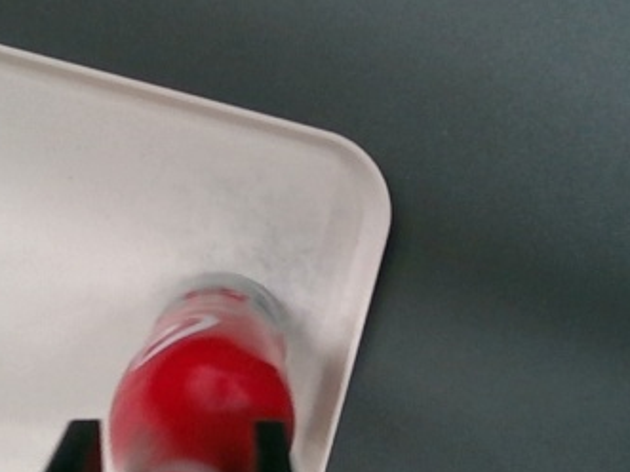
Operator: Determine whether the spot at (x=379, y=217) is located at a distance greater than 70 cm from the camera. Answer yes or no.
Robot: No
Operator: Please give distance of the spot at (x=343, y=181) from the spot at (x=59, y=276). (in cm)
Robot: From the spot at (x=343, y=181) to the spot at (x=59, y=276) it is 12.8 cm.
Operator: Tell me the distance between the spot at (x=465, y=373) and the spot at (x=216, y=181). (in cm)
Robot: The distance separating the spot at (x=465, y=373) and the spot at (x=216, y=181) is roughly 13.4 cm.
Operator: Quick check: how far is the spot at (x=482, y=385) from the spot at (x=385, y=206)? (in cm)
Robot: The actual distance between the spot at (x=482, y=385) and the spot at (x=385, y=206) is close to 8.7 cm.
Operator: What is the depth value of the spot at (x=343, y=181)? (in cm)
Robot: In this image, the depth of the spot at (x=343, y=181) is roughly 31.8 cm.
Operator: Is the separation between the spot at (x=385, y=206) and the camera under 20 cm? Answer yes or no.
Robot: No
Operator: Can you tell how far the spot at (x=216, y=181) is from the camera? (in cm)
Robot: Seen from the camera, the spot at (x=216, y=181) lies at a depth of 31.3 cm.
